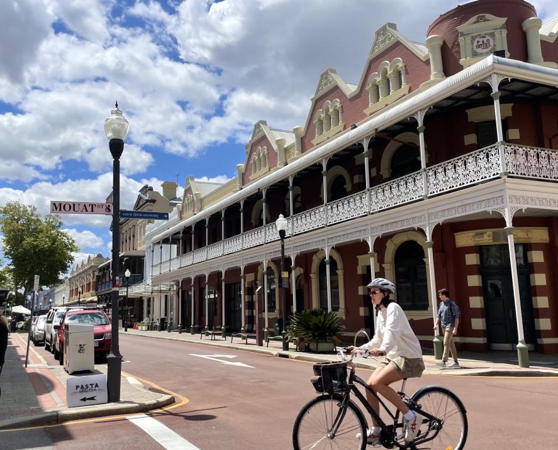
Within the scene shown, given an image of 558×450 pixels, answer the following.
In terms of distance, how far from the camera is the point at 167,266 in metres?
39.4

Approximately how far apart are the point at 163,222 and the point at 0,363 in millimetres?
40970

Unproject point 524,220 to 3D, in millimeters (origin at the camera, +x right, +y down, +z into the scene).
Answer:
(7471, -142, 15867)

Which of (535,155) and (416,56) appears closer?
(535,155)

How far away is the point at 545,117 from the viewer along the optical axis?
1640 centimetres

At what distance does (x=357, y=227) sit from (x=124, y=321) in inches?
1113

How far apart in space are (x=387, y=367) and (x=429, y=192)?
36.2 ft

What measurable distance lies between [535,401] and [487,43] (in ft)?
41.9

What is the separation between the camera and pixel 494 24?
17.2m

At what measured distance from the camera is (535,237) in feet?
51.7

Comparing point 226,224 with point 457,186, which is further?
point 226,224

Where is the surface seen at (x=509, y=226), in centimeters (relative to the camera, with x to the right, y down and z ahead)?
(561, 4, 1270)

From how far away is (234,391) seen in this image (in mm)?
9895

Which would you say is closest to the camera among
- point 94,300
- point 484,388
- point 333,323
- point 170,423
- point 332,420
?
point 332,420

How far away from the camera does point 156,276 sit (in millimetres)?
38739

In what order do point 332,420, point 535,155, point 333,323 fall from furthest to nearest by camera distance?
point 333,323, point 535,155, point 332,420

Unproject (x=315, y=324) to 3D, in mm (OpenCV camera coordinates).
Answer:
(1194, 3267, 17023)

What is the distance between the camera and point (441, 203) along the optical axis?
47.7 feet

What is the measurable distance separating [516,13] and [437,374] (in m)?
12.6

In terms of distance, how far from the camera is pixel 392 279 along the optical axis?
1878 centimetres

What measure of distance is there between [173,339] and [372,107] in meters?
16.2

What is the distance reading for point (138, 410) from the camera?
796 cm
